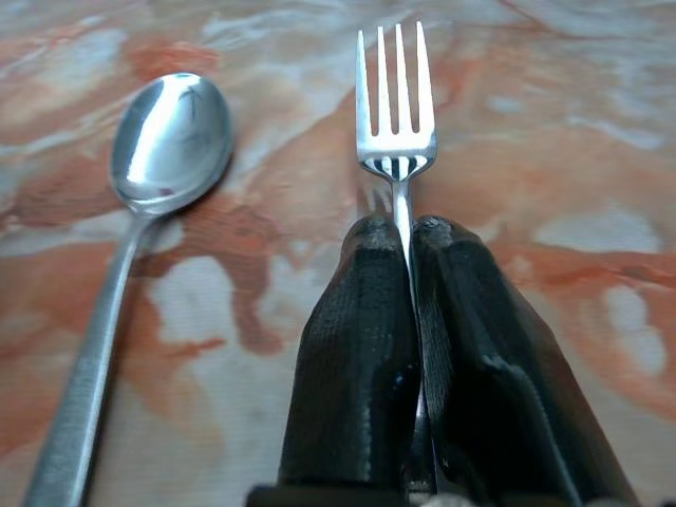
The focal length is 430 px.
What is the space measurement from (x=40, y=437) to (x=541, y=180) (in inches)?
6.12

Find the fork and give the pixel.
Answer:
(397, 149)

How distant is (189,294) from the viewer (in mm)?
118

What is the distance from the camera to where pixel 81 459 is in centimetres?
8.9

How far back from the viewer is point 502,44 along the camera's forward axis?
20.1 cm

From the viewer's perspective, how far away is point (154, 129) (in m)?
0.137

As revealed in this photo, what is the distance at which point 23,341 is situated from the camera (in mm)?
112

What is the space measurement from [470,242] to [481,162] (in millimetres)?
69

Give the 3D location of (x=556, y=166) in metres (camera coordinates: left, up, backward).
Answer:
(-0.074, 0.027, -0.143)

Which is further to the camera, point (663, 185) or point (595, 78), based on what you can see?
point (595, 78)

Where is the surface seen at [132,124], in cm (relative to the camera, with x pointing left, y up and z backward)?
(6.9, 4.1, -14.3)

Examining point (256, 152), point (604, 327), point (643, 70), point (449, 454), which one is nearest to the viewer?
point (449, 454)

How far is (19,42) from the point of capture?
236 mm

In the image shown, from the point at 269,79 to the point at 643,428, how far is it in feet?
0.592

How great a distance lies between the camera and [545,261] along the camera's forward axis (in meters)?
0.118

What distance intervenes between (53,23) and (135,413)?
0.259m

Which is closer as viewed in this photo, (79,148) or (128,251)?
(128,251)

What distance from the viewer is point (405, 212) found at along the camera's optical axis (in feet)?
0.410
